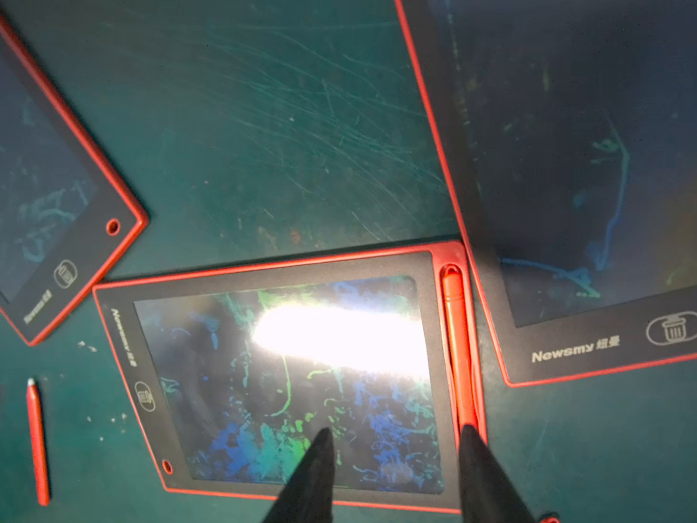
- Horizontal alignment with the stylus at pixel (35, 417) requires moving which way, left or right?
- Left
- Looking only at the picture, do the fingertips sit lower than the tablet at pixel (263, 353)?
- Yes
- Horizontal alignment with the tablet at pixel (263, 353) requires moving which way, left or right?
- Left
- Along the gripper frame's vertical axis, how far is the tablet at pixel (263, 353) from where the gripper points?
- Down: 1.3 in
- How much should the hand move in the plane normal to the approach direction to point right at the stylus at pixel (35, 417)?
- Left: 10.6 in, down: 4.4 in
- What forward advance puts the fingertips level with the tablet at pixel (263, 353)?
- 3.2 in
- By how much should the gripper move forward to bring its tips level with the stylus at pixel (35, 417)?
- 4.1 in
